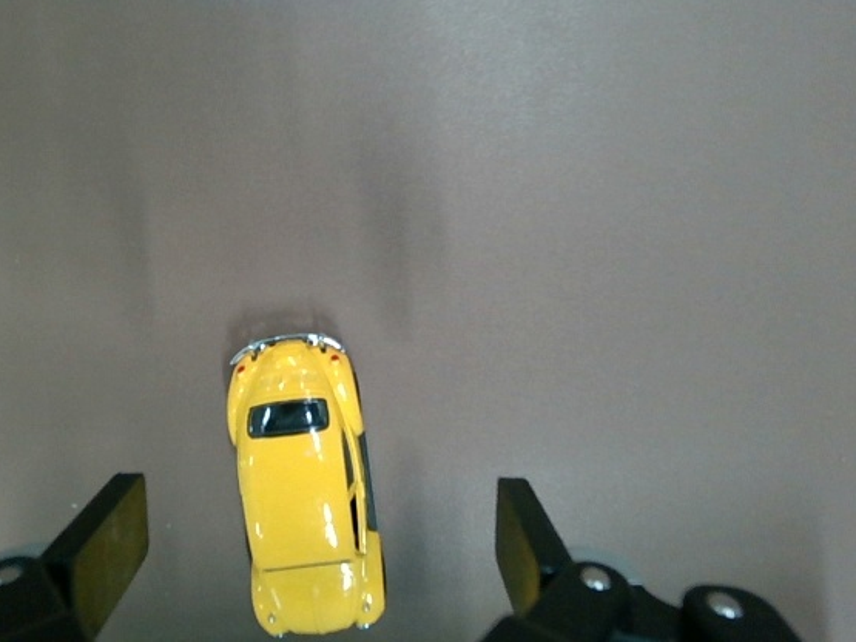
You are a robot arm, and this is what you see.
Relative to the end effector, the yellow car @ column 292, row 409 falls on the left.
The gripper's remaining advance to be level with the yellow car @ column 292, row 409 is 3.2 centimeters.
